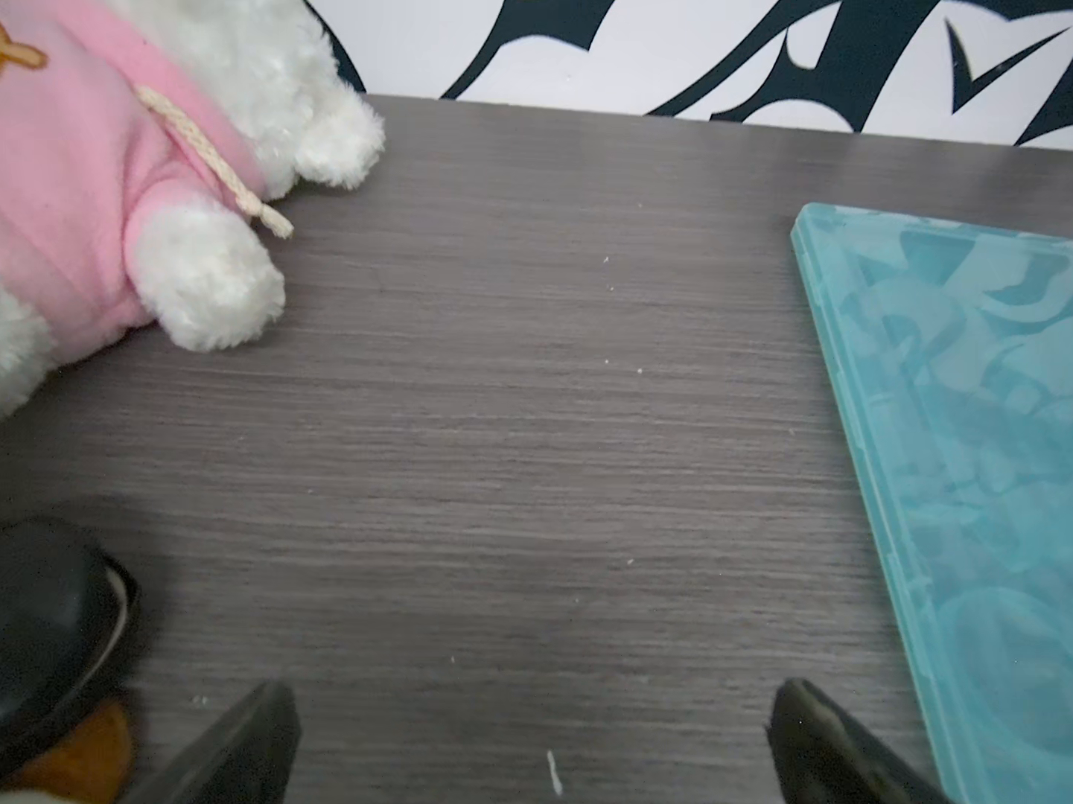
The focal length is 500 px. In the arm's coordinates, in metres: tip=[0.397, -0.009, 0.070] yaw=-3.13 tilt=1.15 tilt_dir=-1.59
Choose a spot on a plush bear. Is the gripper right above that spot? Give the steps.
Plush bear: at (46, 153)
Spot straight below the gripper: (507, 758)
Gap right in the picture ≈ -0.161 m
Gap up in the picture ≈ 0.154 m
Picture right, in the arm's axes = (cos(yaw), sin(yaw)) = (cos(-3.13), sin(-3.13)) = (-1.000, -0.012)
Picture up, in the arm's axes = (-sin(yaw), cos(yaw)) = (0.012, -1.000)
Move = gap right × picture right + gap up × picture up = -0.161 × (-1.000, -0.012) + 0.154 × (0.012, -1.000) = (0.163, -0.152) m
New position = tip + move = (0.397, -0.009) + (0.163, -0.152) = (0.560, -0.161) m
Distance to move = √(0.163² + (-0.152)²) = 0.223 m
Lined up (within 0.02 m)? 0.223 ≥ 0.02, so no
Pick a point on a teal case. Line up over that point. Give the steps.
Teal case: at (1034, 429)
Spot straight below the gripper: (507, 758)
Gap right in the picture ≈ 0.220 m
Gap up in the picture ≈ 0.111 m
Picture right, in the arm's axes = (cos(yaw), sin(yaw)) = (cos(-3.13), sin(-3.13)) = (-1.000, -0.012)
Picture up, in the arm's axes = (-sin(yaw), cos(yaw)) = (0.012, -1.000)
Move = gap right × picture right + gap up × picture up = 0.220 × (-1.000, -0.012) + 0.111 × (0.012, -1.000) = (-0.219, -0.114) m
New position = tip + move = (0.397, -0.009) + (-0.219, -0.114) = (0.178, -0.123) m
Distance to move = √((-0.219)² + (-0.114)²) = 0.247 m
Lined up before the move (within 0.02 m)? 0.247 ≥ 0.02, so no
